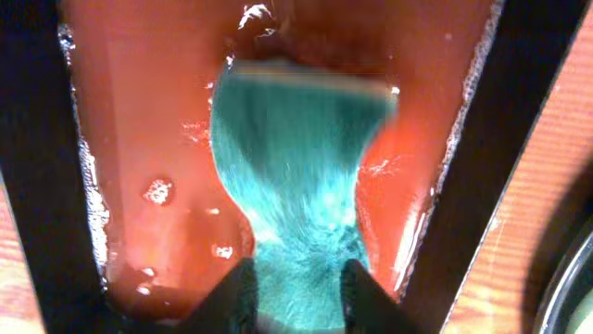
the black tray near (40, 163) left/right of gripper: Left.
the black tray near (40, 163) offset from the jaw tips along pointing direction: 0.043 m.
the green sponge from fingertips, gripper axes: Right by 0.002 m; up by 0.043 m; forward by 0.029 m.
